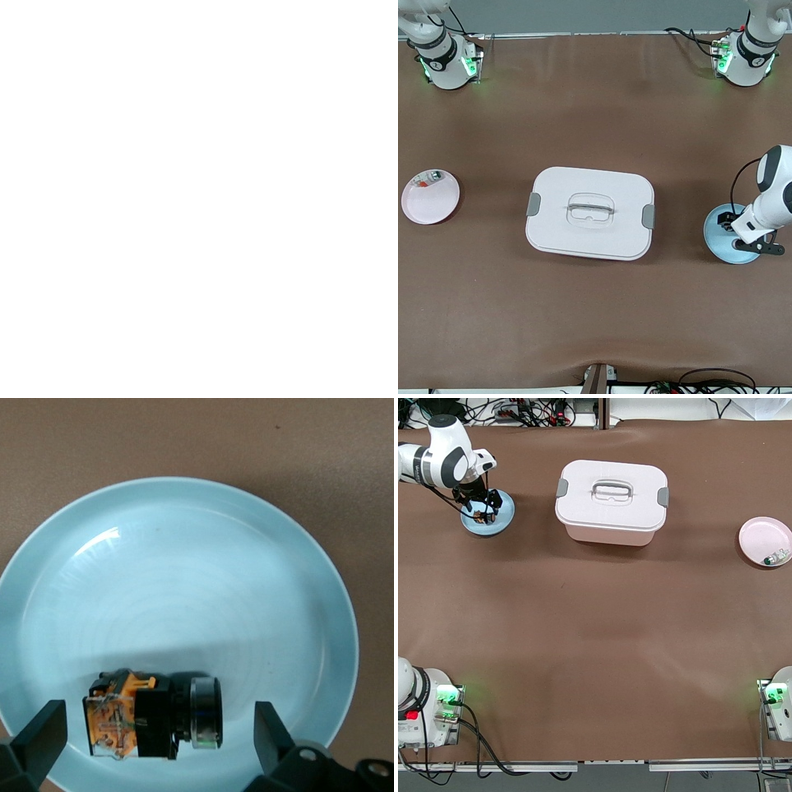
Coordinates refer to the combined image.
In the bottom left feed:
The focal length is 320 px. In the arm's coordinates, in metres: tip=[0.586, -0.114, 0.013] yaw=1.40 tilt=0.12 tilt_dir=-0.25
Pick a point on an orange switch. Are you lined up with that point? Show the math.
Orange switch: pixel (153, 716)
Where the gripper would land: (160, 718)
Error right in the image ≈ -0.002 m
Error up in the image ≈ 0.009 m
Image right, in the arm's axes = (cos(yaw), sin(yaw)) = (cos(1.40), sin(1.40)) = (0.170, 0.985)
Image up, in the arm's axes = (-sin(yaw), cos(yaw)) = (-0.985, 0.170)
Move = error right × image right + error up × image up = -0.002 × (0.170, 0.985) + 0.009 × (-0.985, 0.170) = (-0.009, 0.000) m
Goal = tip + move = (0.586, -0.114) + (-0.009, 0.000) = (0.577, -0.114) m
Length of the move = √((-0.009)² + 0.000²) = 0.009 m
Lined up (within 0.02 m)? 0.009 < 0.02, so yes
